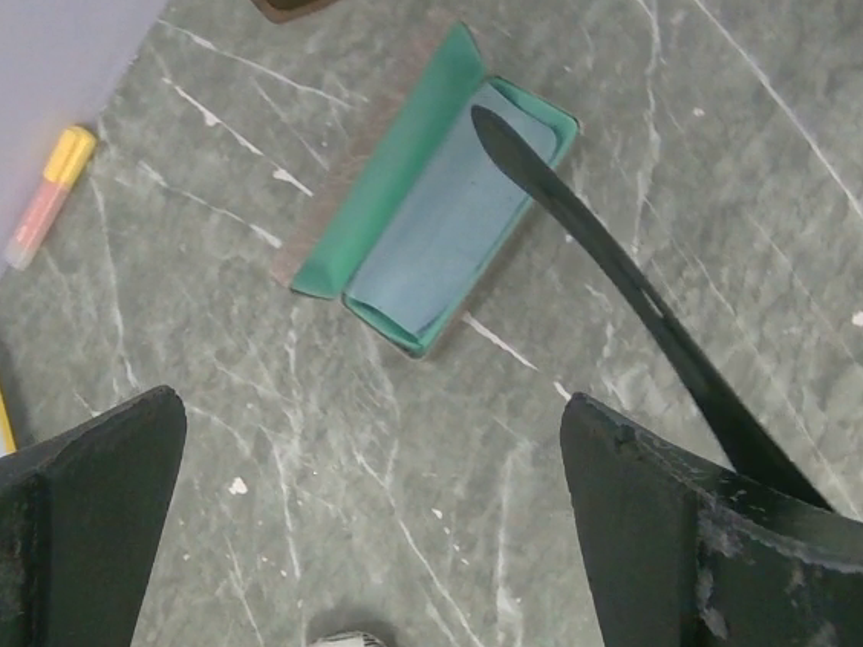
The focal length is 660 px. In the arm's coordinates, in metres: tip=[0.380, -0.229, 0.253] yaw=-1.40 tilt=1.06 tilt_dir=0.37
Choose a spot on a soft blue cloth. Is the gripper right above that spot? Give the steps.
Soft blue cloth: pixel (462, 204)
Spot straight below the gripper: (527, 409)
Gap right in the image ≈ -0.032 m
Gap up in the image ≈ 0.118 m
Image right, in the arm's axes = (cos(yaw), sin(yaw)) = (cos(-1.40), sin(-1.40)) = (0.170, -0.985)
Image up, in the arm's axes = (-sin(yaw), cos(yaw)) = (0.985, 0.170)
Move = gap right × image right + gap up × image up = -0.032 × (0.170, -0.985) + 0.118 × (0.985, 0.170) = (0.111, 0.052) m
Target = tip + move = (0.380, -0.229) + (0.111, 0.052) = (0.491, -0.177) m
Length of the move = √(0.111² + 0.052²) = 0.123 m
Lined up (within 0.02 m)? 0.123 ≥ 0.02, so no
